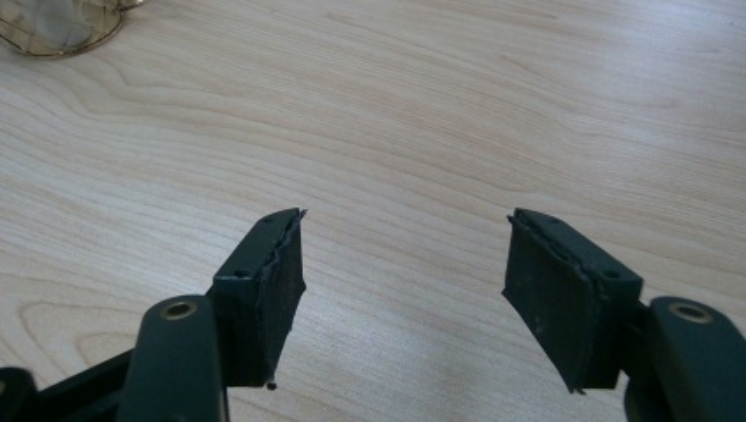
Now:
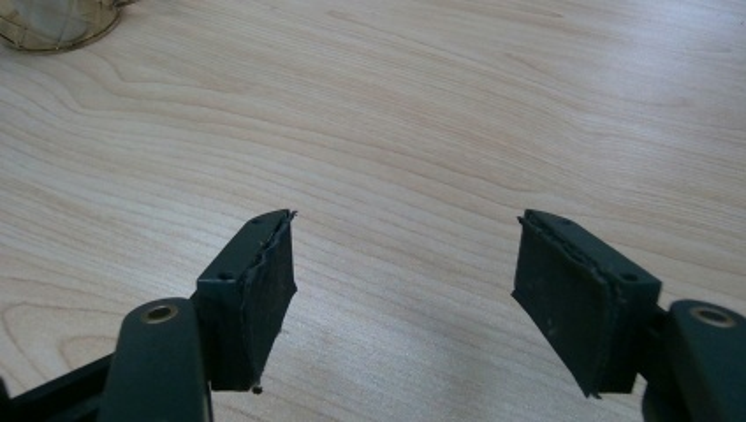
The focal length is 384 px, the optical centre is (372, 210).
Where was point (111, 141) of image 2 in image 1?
[118, 145]
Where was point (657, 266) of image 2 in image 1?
[643, 263]
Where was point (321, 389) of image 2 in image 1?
[323, 381]
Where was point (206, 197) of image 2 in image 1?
[211, 199]
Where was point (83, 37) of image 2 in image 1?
[87, 42]
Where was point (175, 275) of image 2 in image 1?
[183, 274]
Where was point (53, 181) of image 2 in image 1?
[64, 185]
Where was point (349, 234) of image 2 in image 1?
[349, 234]
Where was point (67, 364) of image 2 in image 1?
[85, 360]
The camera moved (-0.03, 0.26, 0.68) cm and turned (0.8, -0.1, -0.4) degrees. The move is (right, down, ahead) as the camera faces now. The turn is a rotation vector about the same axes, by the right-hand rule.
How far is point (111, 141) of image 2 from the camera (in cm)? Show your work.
In image 1: (118, 145)
Lens distortion: small
With the camera's turn undone = (118, 145) rotated by (-0.8, 0.1, 0.4) degrees = (120, 149)
Disparity in x = 120 - 111 = 9 px, too small to triangulate
Depth by eye ≈ 18.1 cm
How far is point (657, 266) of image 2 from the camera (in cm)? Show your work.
In image 1: (643, 263)
Lens distortion: small
With the camera's turn undone = (643, 263) rotated by (-0.8, 0.1, 0.4) degrees = (644, 270)
Disparity in x = 644 - 657 = -13 px
Pixels from centre = 644 - 372 = 272 px
Depth = (focal length * move right - pixels from centre * move ahead) / disparity = (384 * (-0.03) - 272 * 0.68) / (-13) = (-11.52 - 184.96) / (-13) = -196.48 / (-13) = 15.1 cm
